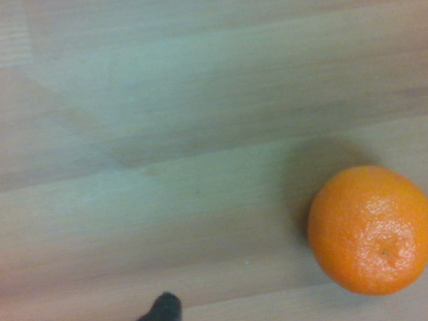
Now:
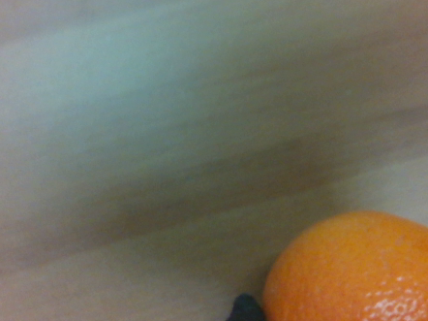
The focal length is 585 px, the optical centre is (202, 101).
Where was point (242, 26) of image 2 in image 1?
[320, 40]
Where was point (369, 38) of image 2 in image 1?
[390, 50]
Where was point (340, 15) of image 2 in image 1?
[375, 36]
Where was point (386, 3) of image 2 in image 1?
[401, 31]
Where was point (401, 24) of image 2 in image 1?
[409, 44]
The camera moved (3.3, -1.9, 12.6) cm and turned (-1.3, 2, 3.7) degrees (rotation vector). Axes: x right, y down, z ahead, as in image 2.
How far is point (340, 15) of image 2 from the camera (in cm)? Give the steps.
Match in image 1: (375, 36)
Lens distortion: small
Without the rotation = (375, 36) rotated by (1.3, -2, -3.7) degrees = (349, 13)
Disparity in x = 349 − 340 = 9 px, too small to triangulate
Depth by eye ≈ 15.3 cm
